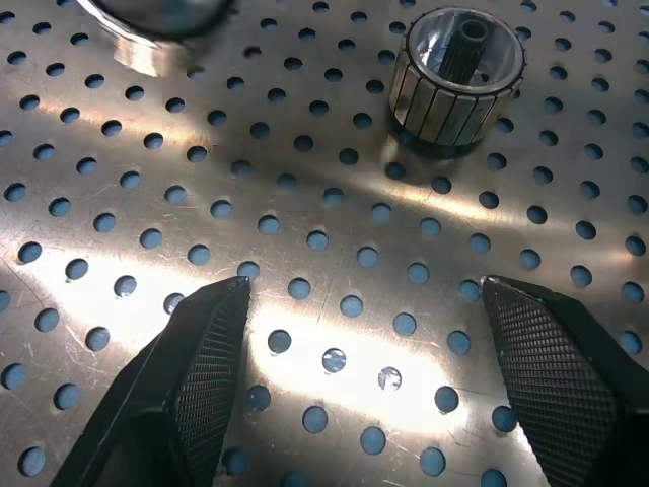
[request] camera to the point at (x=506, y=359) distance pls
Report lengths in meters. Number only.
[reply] 0.089
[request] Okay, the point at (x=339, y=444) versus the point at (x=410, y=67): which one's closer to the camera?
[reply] point at (x=339, y=444)
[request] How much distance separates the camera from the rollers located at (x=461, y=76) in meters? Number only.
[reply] 0.120
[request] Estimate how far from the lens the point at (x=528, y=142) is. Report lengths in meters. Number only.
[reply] 0.137
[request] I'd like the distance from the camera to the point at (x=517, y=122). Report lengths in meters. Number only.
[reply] 0.141
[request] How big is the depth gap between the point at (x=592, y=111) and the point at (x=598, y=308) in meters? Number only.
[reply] 0.032
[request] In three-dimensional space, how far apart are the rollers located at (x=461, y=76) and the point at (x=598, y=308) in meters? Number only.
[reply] 0.079
